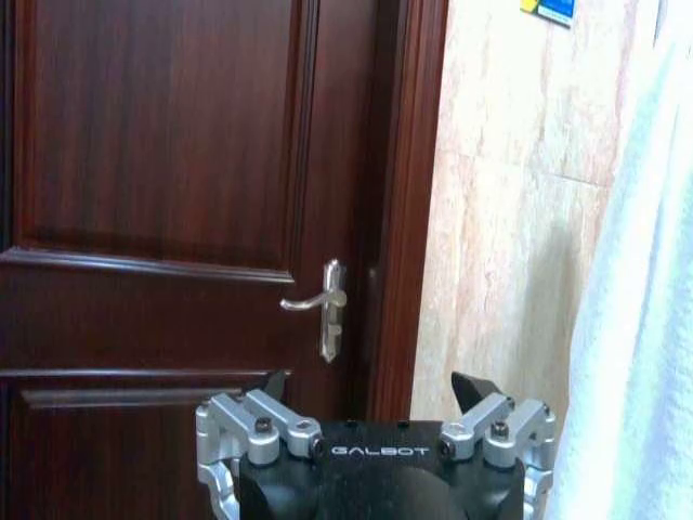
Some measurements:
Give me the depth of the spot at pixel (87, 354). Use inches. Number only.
21.6
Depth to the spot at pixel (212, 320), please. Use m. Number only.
0.602
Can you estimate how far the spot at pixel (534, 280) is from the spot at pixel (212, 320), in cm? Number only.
60.1
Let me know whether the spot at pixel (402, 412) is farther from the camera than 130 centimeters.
nope
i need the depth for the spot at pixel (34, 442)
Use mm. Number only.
536
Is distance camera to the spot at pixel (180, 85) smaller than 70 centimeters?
yep
